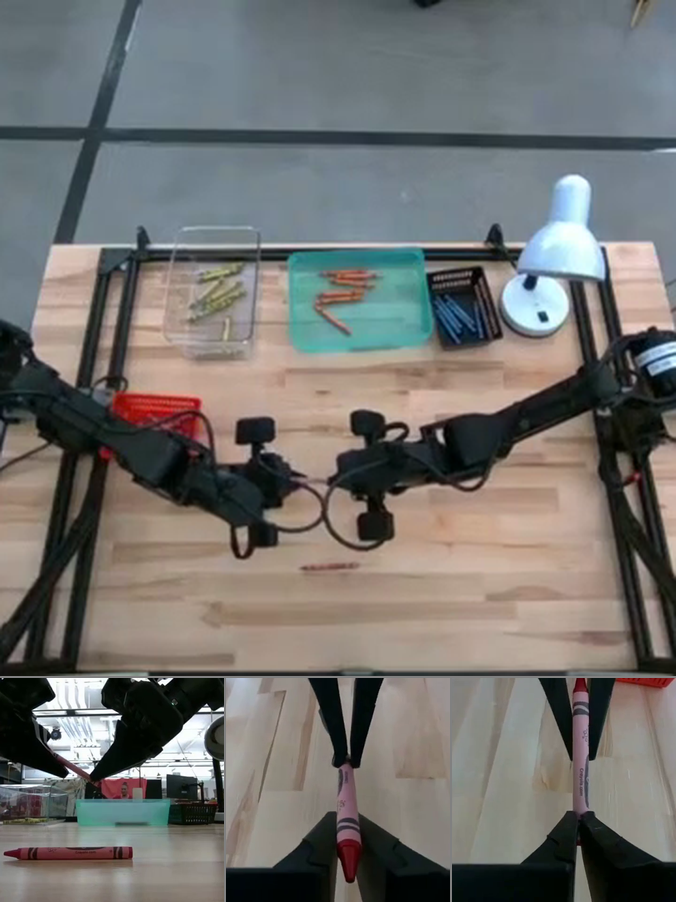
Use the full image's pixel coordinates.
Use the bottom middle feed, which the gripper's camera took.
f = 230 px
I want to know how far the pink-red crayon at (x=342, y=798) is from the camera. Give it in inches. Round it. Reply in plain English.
Approximately 4 inches.

